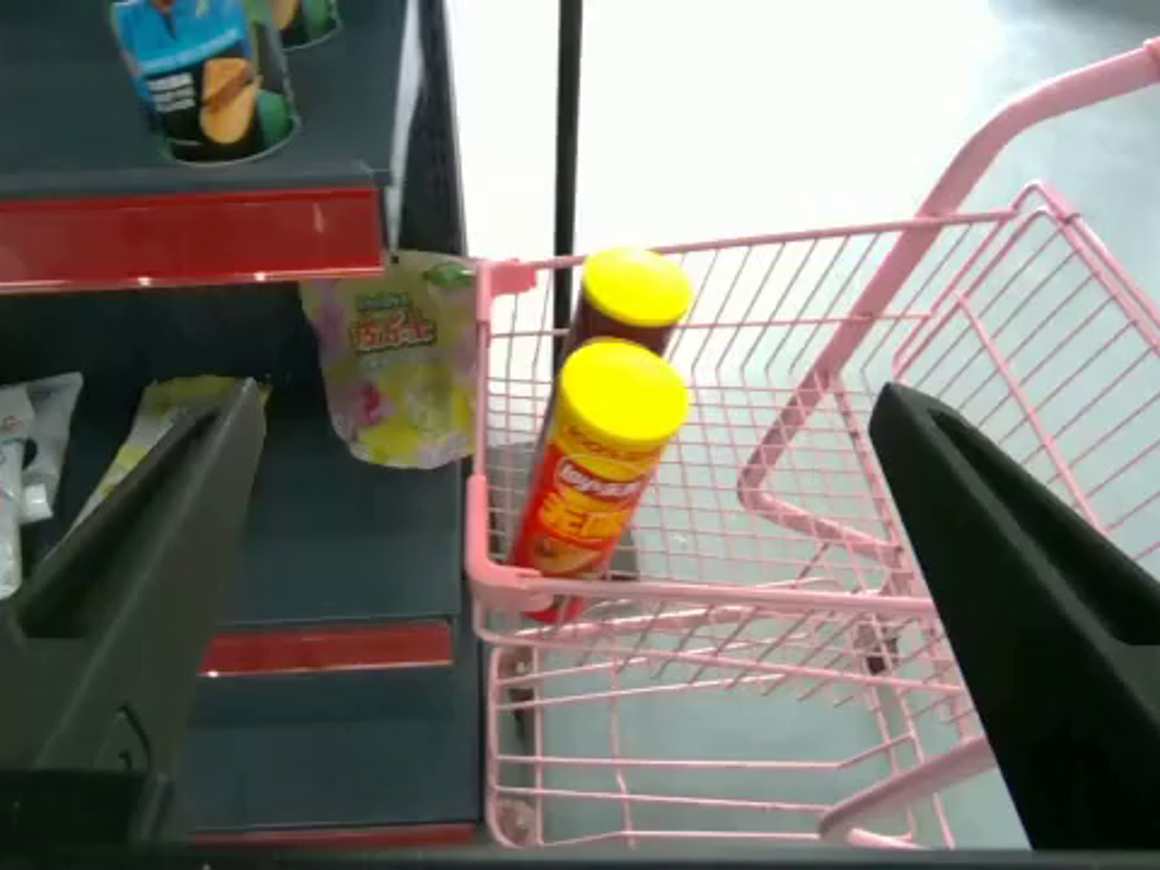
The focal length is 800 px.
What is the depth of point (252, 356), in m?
0.806
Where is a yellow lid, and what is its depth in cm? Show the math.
Location: (636, 286)
Edges: (583, 287), (689, 287)
Apparent size = 689 - 583 = 106 px
True size ~ 6.3 cm
Depth = focal length * true size / apparent size = 800 * 6.3 / 106 = 47.5 cm
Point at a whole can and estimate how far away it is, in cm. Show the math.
Location: (619, 407)
Edges: (545, 447), (653, 475)
Apparent size = sqrt((653 - 545)**2 + (475 - 447)**2) = 112 px
True size ~ 5.8 cm
Depth = focal length * true size / apparent size = 800 * 5.8 / 112 = 41.4 cm
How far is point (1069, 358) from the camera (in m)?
1.555
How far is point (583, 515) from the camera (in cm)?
44.5
